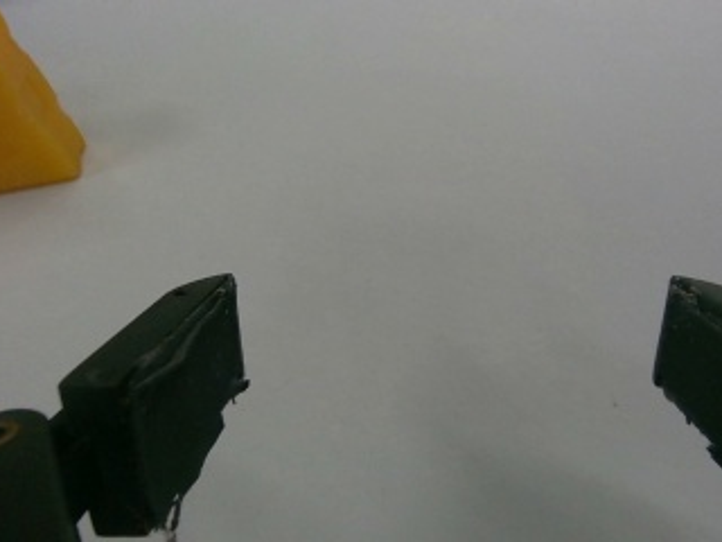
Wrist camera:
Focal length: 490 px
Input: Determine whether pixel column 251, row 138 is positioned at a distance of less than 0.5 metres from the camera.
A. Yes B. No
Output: A. Yes
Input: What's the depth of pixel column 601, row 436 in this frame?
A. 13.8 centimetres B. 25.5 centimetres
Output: A. 13.8 centimetres
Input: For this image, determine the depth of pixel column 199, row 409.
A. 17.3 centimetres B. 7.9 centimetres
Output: B. 7.9 centimetres
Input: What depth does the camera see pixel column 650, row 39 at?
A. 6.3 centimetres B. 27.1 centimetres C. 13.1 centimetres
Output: B. 27.1 centimetres
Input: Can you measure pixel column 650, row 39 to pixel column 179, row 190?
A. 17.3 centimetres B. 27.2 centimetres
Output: B. 27.2 centimetres
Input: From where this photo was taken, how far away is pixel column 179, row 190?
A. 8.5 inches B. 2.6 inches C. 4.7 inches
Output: A. 8.5 inches
